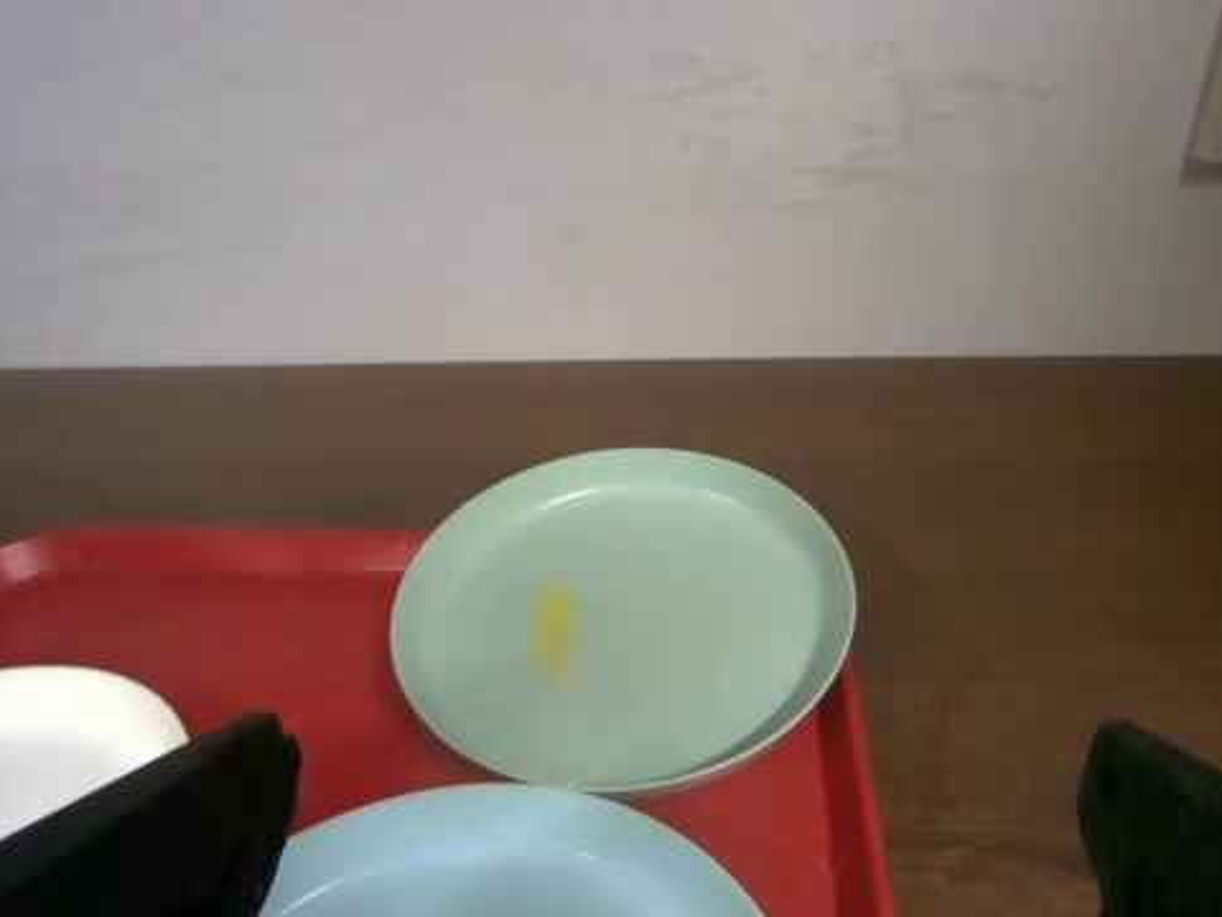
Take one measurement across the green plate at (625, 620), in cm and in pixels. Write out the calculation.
True span ~ 18.3 cm
Edge pixels: (393, 621), (851, 621)
Apparent span = 851 - 393 = 458 px
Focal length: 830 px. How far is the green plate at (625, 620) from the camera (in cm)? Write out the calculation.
Distance from the camera = focal length * true span / apparent span = 830 * 18.3 / 458 = 33.2 cm
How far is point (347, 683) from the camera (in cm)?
33.5
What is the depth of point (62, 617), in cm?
37.2
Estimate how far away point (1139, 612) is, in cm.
36.4
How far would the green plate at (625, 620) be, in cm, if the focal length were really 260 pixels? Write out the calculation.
Distance from the camera = focal length * true span / apparent span = 260 * 18.3 / 458 = 10.4 cm
